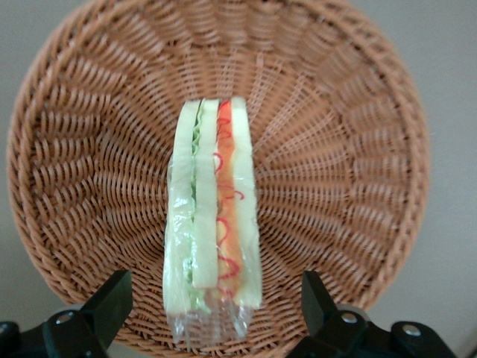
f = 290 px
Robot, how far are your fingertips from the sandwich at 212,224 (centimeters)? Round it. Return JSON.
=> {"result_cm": 3}
